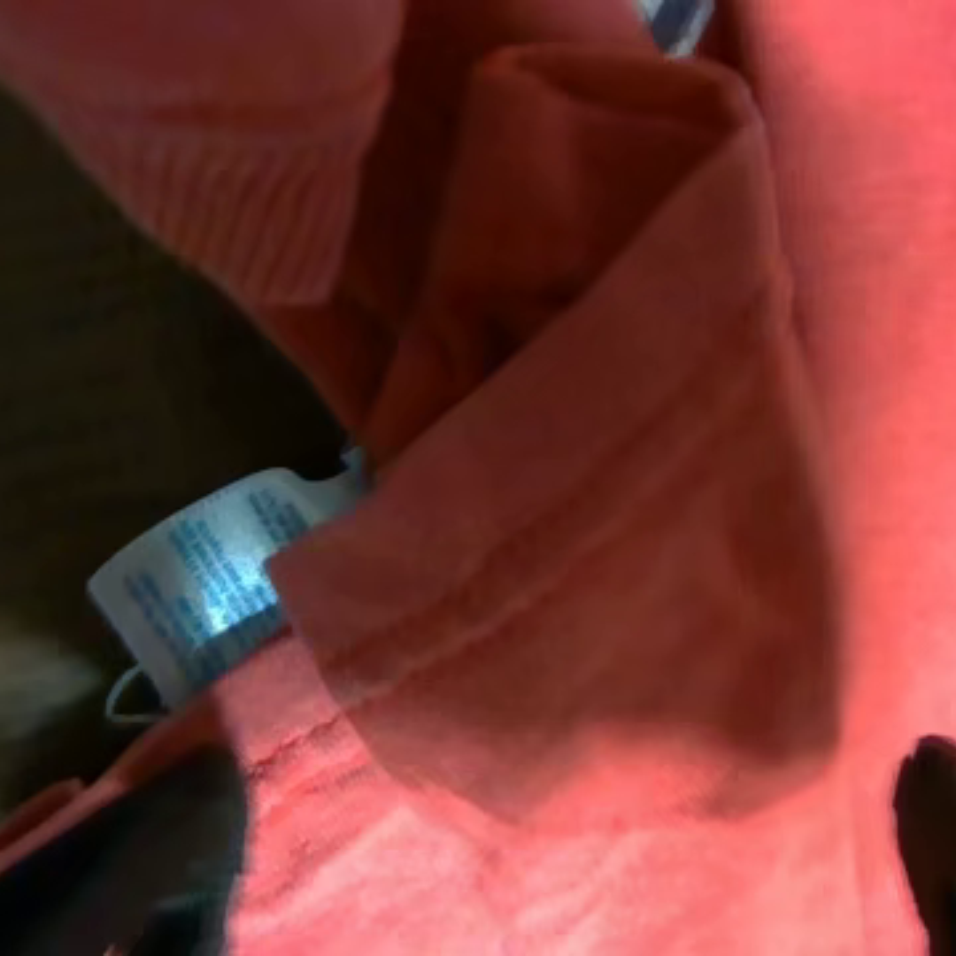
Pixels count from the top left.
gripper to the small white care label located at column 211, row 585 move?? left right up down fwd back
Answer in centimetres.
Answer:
Left by 3.9 centimetres, up by 2.1 centimetres and forward by 0.8 centimetres.
